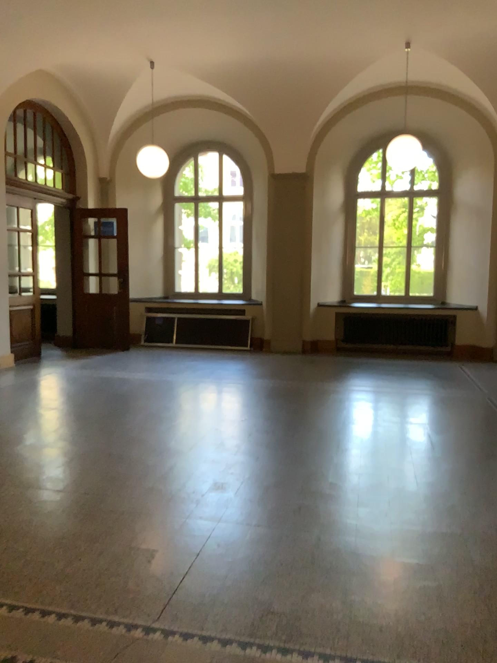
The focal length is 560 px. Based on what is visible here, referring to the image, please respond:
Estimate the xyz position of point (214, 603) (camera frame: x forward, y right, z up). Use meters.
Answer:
(2.47, -0.15, -1.24)

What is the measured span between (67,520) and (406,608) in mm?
1955

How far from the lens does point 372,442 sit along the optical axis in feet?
15.9

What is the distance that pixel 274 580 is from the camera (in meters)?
2.67

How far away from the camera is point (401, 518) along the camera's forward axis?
11.1ft

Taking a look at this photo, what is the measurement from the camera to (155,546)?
299 centimetres

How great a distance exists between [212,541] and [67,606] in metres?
0.85

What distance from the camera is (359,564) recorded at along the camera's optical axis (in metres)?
2.83

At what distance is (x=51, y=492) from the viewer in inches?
146

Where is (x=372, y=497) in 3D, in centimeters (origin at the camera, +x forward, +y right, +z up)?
(369, 83, -115)

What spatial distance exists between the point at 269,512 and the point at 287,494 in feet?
1.03

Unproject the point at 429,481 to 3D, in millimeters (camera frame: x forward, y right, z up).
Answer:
(3965, 1300, -1123)

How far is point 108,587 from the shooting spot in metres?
2.60

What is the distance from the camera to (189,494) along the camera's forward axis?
370 cm

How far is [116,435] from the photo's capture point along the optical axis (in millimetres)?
4992
